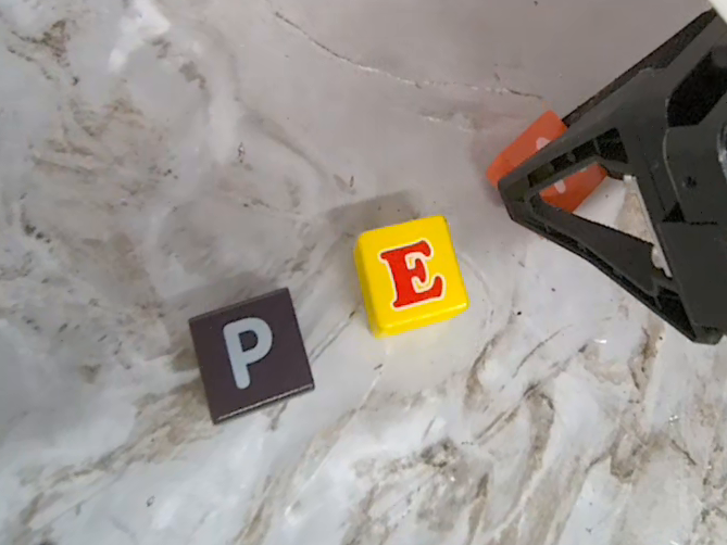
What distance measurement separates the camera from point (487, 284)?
24.8 centimetres

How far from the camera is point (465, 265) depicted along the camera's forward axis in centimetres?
24.8

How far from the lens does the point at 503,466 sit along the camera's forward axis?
23.8 centimetres

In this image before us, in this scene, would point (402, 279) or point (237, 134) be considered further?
point (237, 134)

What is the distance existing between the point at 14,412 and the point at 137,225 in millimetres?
59

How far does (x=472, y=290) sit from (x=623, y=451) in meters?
0.069

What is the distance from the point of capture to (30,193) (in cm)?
23.9

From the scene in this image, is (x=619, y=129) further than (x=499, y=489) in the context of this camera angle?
No

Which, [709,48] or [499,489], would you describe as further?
[499,489]

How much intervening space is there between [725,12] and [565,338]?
0.419 ft

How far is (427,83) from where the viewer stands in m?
0.258

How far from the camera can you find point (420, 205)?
25.0 cm

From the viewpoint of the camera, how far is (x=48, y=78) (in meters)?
0.246

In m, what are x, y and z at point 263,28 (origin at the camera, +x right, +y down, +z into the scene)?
(-0.034, -0.081, 0.256)

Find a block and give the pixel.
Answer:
(527,147)

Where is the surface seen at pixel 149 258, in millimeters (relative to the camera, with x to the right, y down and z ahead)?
(-65, -6, 239)

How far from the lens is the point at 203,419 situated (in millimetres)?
233

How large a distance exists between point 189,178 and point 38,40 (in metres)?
0.067
